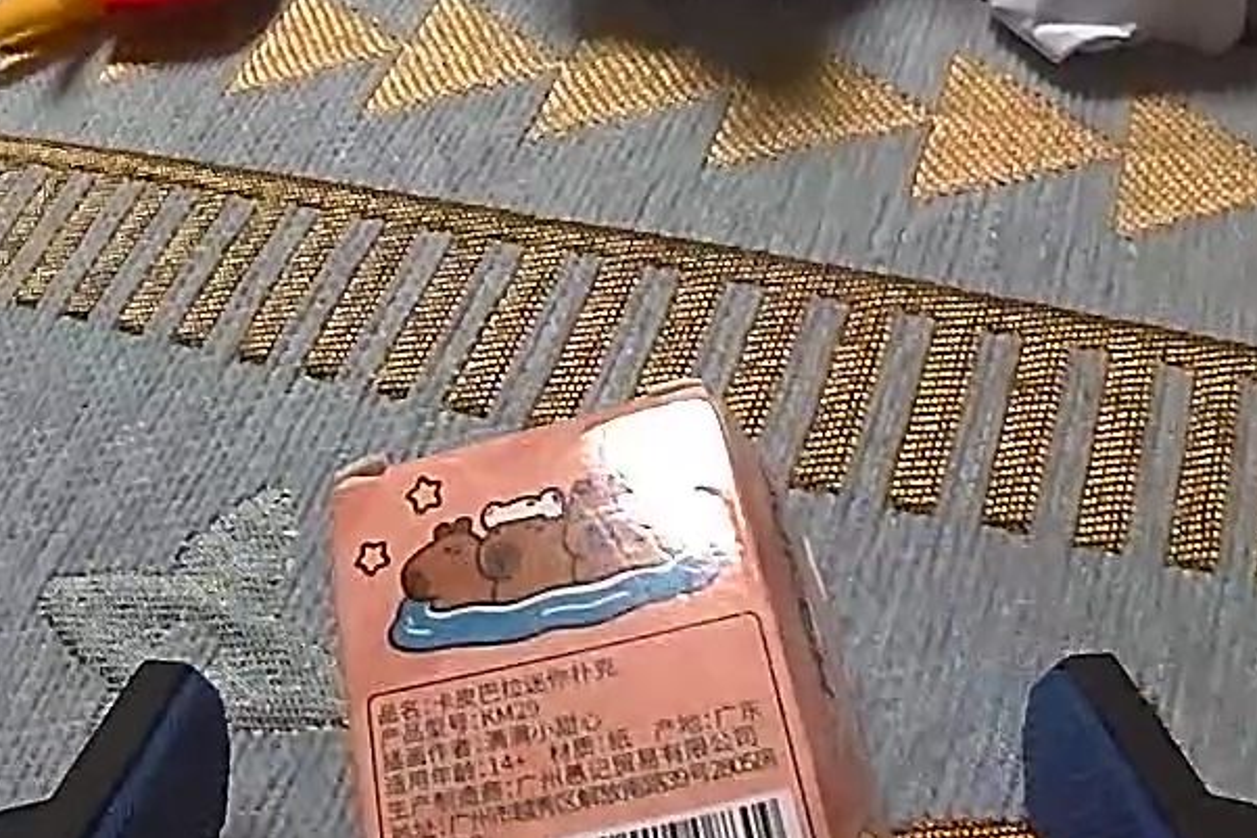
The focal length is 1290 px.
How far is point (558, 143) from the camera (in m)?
0.176
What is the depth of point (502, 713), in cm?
10.8
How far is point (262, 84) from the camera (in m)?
0.194
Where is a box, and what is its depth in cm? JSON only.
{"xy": [606, 770], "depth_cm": 10.4}
